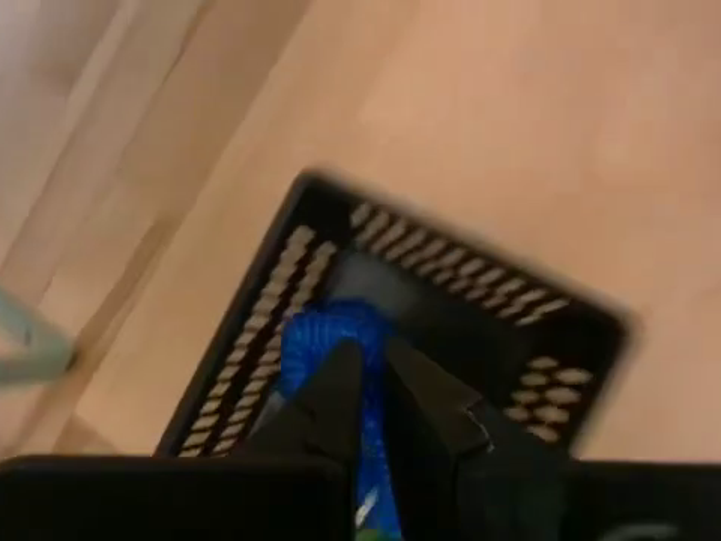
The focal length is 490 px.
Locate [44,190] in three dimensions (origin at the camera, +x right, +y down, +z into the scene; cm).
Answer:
(-16.5, -4.2, 24.0)

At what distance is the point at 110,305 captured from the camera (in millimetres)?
228

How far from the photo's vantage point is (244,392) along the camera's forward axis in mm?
190

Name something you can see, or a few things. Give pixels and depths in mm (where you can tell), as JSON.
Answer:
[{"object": "black tray", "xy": [467, 301], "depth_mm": 197}, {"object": "blue loop clip", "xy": [320, 334]}]

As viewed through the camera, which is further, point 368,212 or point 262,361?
point 262,361

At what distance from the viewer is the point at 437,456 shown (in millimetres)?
65

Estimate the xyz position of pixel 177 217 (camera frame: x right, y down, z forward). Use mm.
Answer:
(-88, -26, 228)

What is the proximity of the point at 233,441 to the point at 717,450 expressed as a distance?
186mm

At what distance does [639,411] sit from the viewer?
0.638 ft

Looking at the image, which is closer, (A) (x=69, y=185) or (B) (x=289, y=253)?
(B) (x=289, y=253)

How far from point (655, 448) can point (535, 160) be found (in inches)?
4.79

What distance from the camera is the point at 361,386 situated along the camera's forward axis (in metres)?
0.081

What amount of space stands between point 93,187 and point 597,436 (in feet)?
0.834

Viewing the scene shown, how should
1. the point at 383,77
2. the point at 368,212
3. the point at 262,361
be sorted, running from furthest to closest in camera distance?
1. the point at 383,77
2. the point at 262,361
3. the point at 368,212

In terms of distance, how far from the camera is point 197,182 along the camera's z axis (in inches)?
9.00

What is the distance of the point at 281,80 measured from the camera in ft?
0.748

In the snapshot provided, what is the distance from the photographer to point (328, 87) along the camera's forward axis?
0.225m
